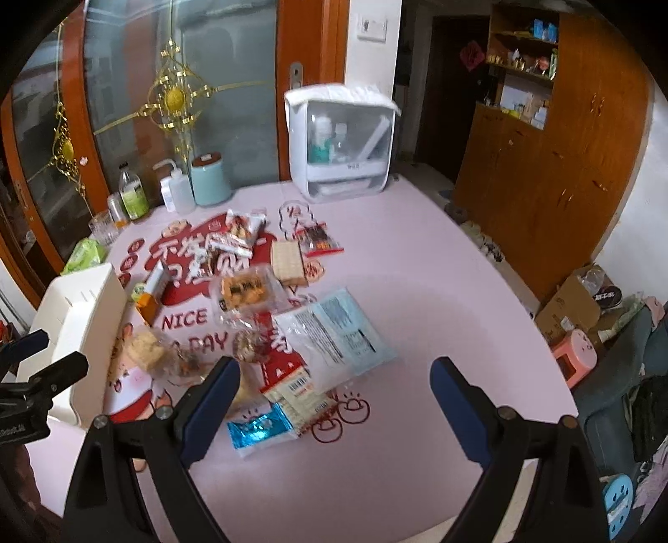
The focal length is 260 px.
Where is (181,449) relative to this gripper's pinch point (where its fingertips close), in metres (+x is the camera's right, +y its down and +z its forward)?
(-0.049, 0.014, -0.072)

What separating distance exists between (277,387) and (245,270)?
207mm

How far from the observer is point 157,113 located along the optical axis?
1.528ft

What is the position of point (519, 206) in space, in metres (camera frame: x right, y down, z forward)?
(1.365, -0.596, 1.454)

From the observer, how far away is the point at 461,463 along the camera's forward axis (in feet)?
0.83

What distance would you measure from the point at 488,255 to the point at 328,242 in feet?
5.66

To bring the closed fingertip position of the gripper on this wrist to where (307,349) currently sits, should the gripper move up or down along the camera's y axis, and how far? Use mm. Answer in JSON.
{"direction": "down", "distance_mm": 49}

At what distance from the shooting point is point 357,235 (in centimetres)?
56.3

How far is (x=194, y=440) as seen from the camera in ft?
0.21

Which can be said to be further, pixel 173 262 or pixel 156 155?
pixel 156 155

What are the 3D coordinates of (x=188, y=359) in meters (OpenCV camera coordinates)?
(-0.210, 0.104, 0.314)

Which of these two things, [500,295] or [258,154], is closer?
[500,295]

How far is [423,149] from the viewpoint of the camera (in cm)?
297.5

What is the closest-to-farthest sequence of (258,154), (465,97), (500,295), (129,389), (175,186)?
(129,389), (500,295), (175,186), (258,154), (465,97)

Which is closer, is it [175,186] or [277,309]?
[277,309]

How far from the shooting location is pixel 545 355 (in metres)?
0.36

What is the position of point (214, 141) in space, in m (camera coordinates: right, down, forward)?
(-0.360, -0.436, 0.611)

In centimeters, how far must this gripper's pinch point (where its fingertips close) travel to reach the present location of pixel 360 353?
22.0

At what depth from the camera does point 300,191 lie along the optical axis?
695 mm

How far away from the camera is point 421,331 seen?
40.0 cm

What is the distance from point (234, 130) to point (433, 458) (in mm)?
880

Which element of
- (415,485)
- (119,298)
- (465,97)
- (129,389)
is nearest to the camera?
(415,485)

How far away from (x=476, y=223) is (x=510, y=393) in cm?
201.6

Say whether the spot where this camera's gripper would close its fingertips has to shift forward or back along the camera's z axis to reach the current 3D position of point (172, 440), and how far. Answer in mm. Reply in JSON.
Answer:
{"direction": "back", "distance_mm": 71}

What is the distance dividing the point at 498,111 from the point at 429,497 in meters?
2.23

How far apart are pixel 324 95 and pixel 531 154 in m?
1.64

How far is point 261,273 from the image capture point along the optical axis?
16.47 inches
